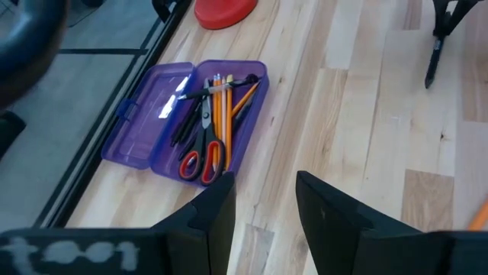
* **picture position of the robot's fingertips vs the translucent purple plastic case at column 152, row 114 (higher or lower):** lower
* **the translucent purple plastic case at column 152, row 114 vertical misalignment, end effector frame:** 0.061 meters down
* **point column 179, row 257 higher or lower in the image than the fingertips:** lower
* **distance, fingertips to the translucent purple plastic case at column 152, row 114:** 0.414 meters
